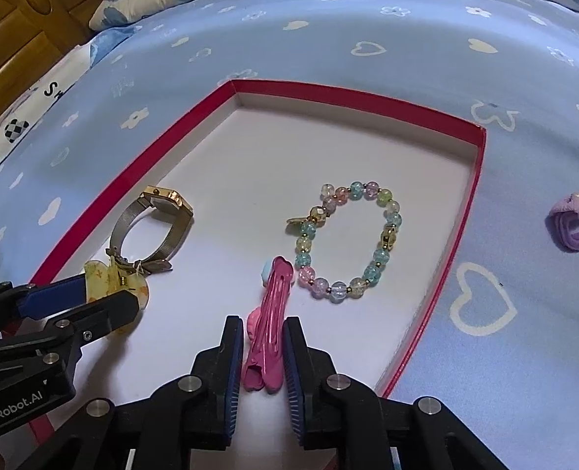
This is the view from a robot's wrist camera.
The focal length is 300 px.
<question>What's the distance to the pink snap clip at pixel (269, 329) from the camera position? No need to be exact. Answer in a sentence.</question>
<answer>It's roughly 125 millimetres from the lens.</answer>
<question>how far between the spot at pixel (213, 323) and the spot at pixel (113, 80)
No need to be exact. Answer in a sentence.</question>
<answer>It comes to 556 millimetres.</answer>
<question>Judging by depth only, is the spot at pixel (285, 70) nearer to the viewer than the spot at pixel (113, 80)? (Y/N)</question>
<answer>Y</answer>
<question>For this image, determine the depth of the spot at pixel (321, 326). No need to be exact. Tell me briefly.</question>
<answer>133 millimetres, roughly.</answer>
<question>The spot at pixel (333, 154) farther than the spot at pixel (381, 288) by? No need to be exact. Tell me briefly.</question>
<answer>Just about 58 millimetres.</answer>
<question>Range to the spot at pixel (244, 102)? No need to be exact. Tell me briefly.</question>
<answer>Close to 253 millimetres.</answer>
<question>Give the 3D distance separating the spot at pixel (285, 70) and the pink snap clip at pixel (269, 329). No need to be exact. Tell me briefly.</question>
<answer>Best guess: 261 millimetres.</answer>
